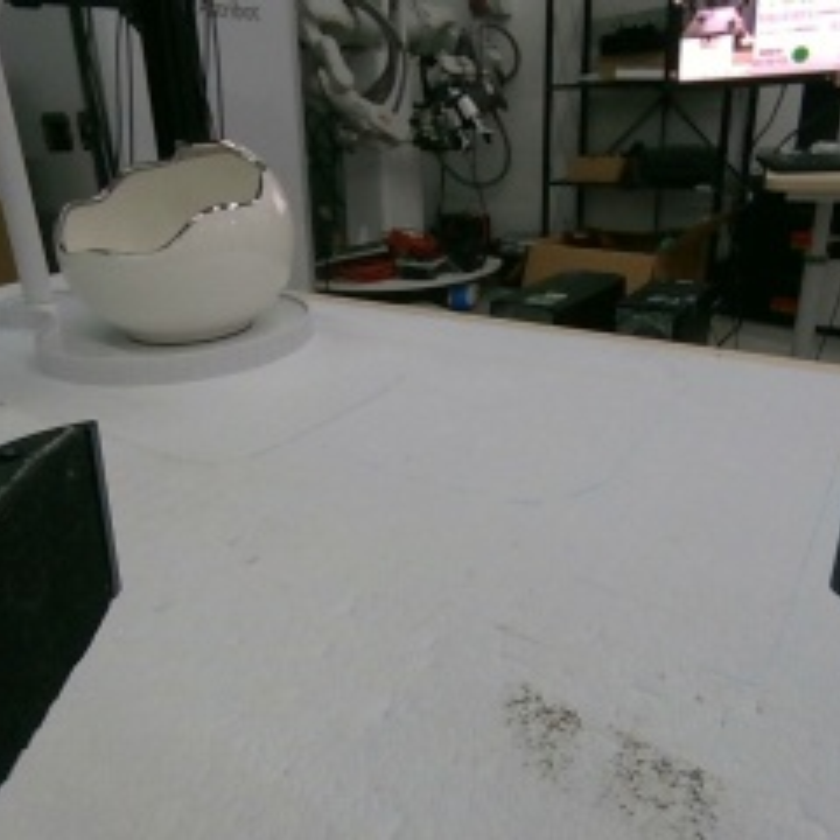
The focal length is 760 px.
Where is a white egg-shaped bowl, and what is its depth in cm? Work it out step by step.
Position in the image: (176, 243)
Endpoints: (78, 292), (290, 208)
Size in pixels = sqrt((290 - 78)**2 + (292 - 208)**2) = 228 px
Real size ~ 12.3 cm
Distance from the camera = focal length * real size / size in pixels = 760 * 12.3 / 228 = 41.0 cm
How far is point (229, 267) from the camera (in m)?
0.401
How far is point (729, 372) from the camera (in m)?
0.384
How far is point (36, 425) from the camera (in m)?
0.361
